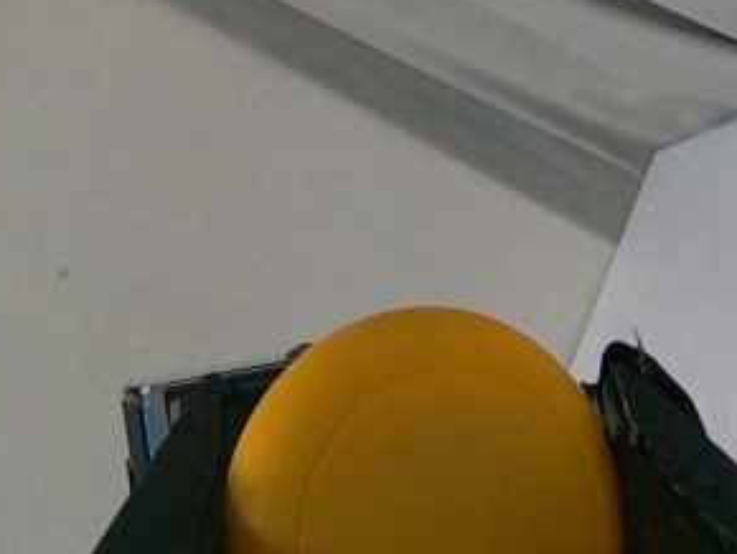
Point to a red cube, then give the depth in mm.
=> not in this picture
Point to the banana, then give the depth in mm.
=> no banana in this image
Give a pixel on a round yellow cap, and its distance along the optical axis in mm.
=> (425, 534), 85 mm
